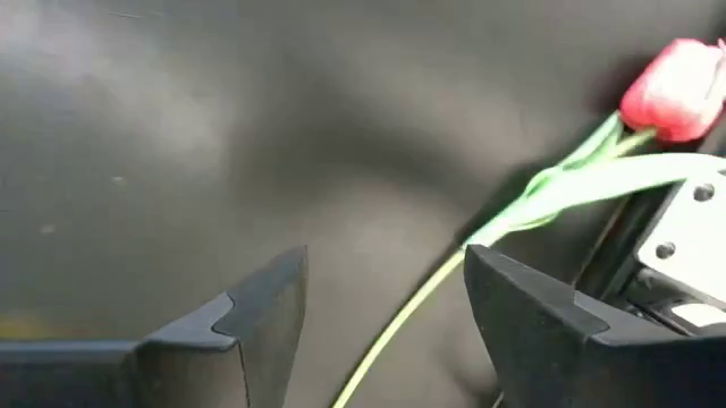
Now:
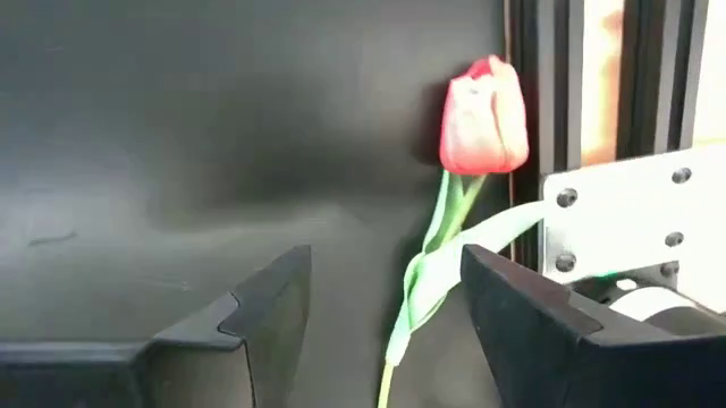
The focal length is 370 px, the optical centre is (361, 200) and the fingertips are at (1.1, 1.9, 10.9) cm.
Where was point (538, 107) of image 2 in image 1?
out of view
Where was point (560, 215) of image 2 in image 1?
[686, 208]
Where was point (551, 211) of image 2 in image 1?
[684, 198]
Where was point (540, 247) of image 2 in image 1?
[648, 229]
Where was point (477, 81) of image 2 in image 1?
[707, 48]
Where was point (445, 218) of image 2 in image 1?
[588, 155]
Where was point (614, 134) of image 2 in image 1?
out of view
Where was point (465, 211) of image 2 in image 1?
[612, 157]
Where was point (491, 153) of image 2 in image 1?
[682, 110]
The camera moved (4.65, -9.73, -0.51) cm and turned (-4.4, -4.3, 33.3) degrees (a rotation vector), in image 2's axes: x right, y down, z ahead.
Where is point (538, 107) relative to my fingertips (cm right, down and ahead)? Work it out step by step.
Match in image 1: out of view, so can't triangulate
Estimated depth ≈ 14.1 cm
Right of the camera = (x - centre x) · depth / focal length = (538 - 361) · 14.1 / 370 = 6.7 cm
Down from the camera = (y - centre y) · depth / focal length = (107 - 200) · 14.1 / 370 = -3.5 cm
From the fingertips = (right, down, depth) - fingertips = (6.7, -3.5, 14.1) - (1.1, 1.9, 10.9) = (5.6, -5.4, 3.2) cm
Would closing now pinch that exact spot? no
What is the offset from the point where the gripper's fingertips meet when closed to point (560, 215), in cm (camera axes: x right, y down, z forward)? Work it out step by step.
Match in image 1: (686, 208)
Lens distortion: small
With the camera's turn undone = (686, 208) rotated by (4.4, 4.3, -33.3) degrees = (682, -24)
Parallax in y = -24 - 215 = -239 px
Pixels from centre = -24 - 200 = -224 px
Depth = (focal length · move down - pixels from centre · move ahead) / parallax = (370 · (-9.73) - (-224) · (-0.51)) / (-239) = (-3600.1 - 114.24) / (-239) = -3714.34 / (-239) = 15.5 cm
Right of the camera = (x - centre x) · depth / focal length = (560 - 361) · 15.5 / 370 = 8.3 cm
Down from the camera = (y - centre y) · depth / focal length = (215 - 200) · 15.5 / 370 = 0.6 cm
From the fingertips = (right, down, depth) - fingertips = (8.3, 0.6, 15.5) - (1.1, 1.9, 10.9) = (7.2, -1.3, 4.6) cm
Would closing now pinch that exact spot? no
